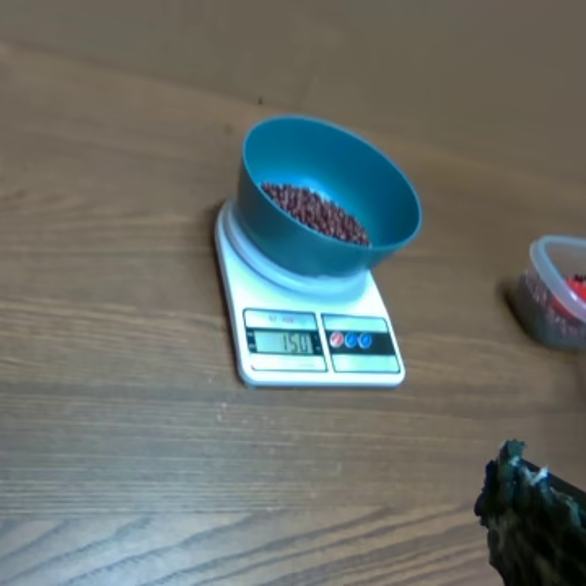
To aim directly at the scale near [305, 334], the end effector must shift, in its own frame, down.
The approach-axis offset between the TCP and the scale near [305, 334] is 314mm.
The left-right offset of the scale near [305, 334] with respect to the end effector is 53mm to the right.
